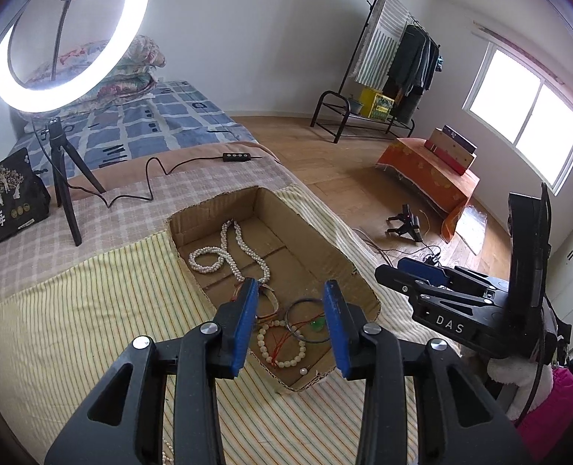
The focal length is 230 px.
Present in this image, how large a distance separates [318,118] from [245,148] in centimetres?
175.0

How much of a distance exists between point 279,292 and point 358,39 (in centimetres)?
241.8

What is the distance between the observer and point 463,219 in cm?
152.5

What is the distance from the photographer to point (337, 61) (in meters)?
1.677

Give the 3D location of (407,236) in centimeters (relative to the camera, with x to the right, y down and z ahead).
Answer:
(63.7, 2.6, 108.4)

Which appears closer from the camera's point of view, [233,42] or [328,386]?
[328,386]

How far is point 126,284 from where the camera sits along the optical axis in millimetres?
246

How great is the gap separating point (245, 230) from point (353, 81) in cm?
208.6

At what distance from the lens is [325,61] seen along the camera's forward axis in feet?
5.325

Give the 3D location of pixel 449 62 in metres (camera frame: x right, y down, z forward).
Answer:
(2.174, -2.259, 1.795)

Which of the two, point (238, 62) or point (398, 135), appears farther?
point (398, 135)

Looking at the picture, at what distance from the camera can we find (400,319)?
327mm

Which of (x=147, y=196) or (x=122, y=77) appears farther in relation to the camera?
(x=122, y=77)

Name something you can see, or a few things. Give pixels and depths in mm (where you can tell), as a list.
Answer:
- cream bead bracelet (282, 344)
- shallow cardboard box (325, 249): 318 mm

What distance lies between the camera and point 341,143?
1760 mm

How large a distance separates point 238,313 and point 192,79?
1664 millimetres

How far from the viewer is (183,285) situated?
0.903 feet

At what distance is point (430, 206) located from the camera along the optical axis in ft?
4.727
